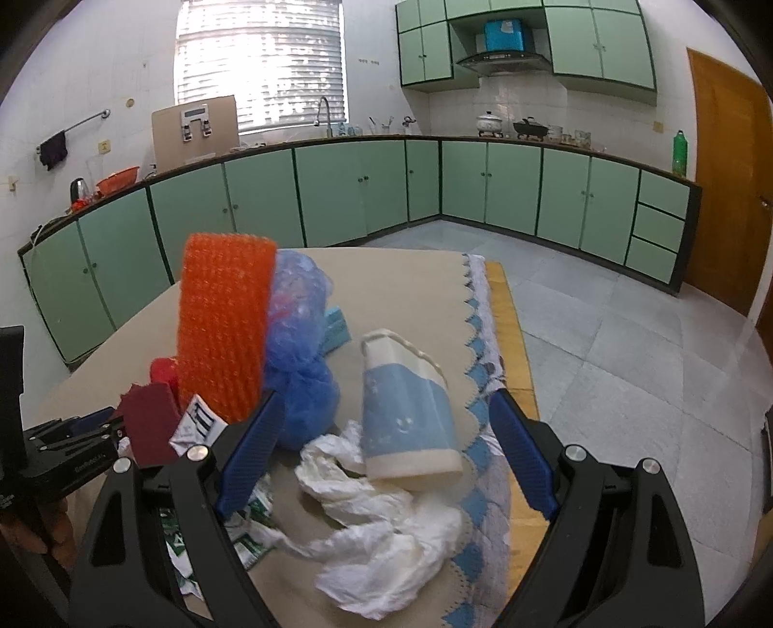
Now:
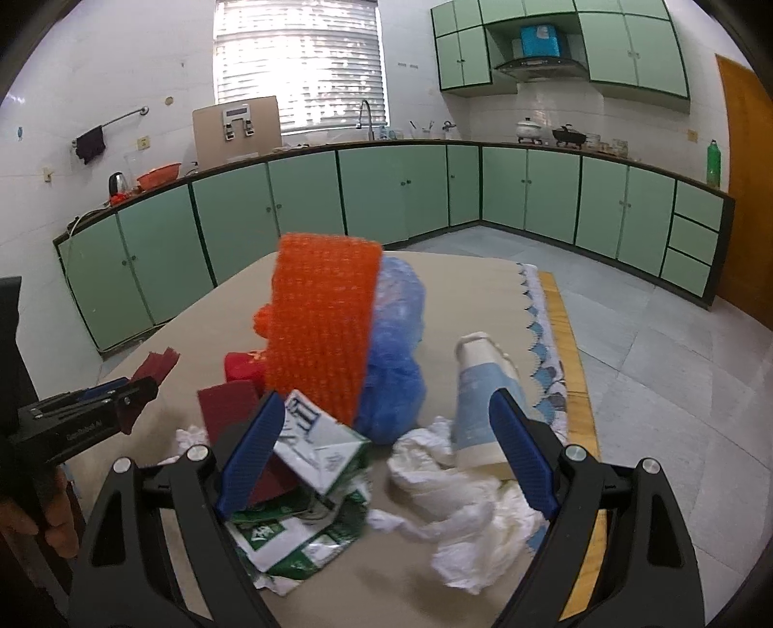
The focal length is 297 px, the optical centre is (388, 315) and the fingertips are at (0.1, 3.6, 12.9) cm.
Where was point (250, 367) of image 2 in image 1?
[171, 372]
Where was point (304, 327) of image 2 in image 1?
[204, 329]
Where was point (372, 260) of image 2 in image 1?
[265, 258]
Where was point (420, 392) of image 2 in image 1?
[332, 395]
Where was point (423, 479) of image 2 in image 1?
[328, 490]
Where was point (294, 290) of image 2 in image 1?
[195, 292]
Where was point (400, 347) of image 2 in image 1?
[299, 347]
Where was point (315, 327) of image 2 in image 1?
[212, 330]
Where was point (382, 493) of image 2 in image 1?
[295, 502]
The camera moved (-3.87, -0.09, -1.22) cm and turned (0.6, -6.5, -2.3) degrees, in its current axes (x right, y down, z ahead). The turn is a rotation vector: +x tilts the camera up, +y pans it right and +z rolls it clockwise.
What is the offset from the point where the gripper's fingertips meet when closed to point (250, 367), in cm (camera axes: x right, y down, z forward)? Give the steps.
Match in image 1: (171, 372)
Lens distortion: too large to triangulate
Depth by eye ≈ 20.4 cm
Right of the camera ≈ -10.4 cm
Down from the camera ≈ 3.9 cm
From the fingertips = (right, down, depth) - fingertips = (-10.4, 3.9, 20.4) - (0.1, 3.6, 12.9) = (-10.5, 0.3, 7.5) cm
Would the fingertips close on that exact spot? no
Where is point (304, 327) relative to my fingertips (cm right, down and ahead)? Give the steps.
Match in image 1: (204, 329)
Lens distortion: too large to triangulate
Depth by eye ≈ 16.5 cm
Right of the camera = (x - centre x) · depth / focal length = (304 - 388) · 16.5 / 297 = -4.7 cm
Down from the camera = (y - centre y) · depth / focal length = (327 - 315) · 16.5 / 297 = 0.7 cm
From the fingertips = (right, down, depth) - fingertips = (-4.7, 0.7, 16.5) - (0.1, 3.6, 12.9) = (-4.8, -2.9, 3.6) cm
Would the fingertips close on that exact spot? no
